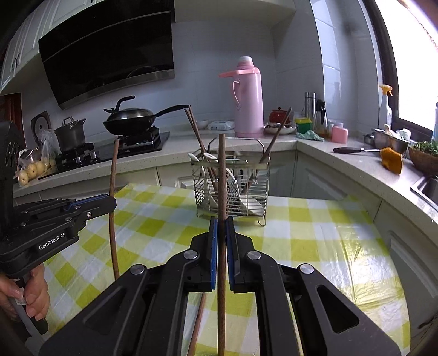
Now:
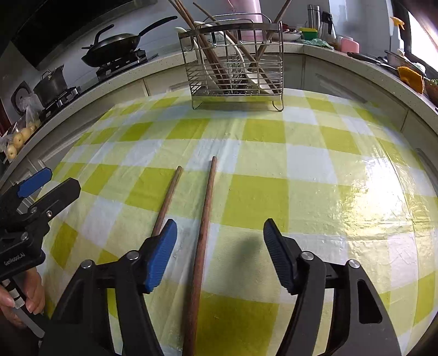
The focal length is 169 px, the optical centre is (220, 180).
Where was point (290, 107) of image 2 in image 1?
[272, 220]
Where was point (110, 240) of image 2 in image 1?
hidden
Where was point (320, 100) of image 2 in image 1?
[300, 208]
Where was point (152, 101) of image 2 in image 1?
[163, 194]
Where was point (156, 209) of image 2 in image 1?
hidden
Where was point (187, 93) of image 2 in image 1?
[193, 197]
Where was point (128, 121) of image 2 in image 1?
[143, 211]
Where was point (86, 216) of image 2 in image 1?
hidden
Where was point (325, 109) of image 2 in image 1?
[301, 219]
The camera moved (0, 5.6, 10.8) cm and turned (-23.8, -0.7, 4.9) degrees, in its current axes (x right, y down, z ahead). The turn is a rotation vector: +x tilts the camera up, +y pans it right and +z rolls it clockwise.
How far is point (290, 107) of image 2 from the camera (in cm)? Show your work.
Same point in image 1: (272, 220)
Lens distortion: too large to triangulate
Depth ≈ 26.0 cm
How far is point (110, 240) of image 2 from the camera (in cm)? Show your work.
Same point in image 1: hidden, so can't triangulate
Depth ≈ 14.0 cm
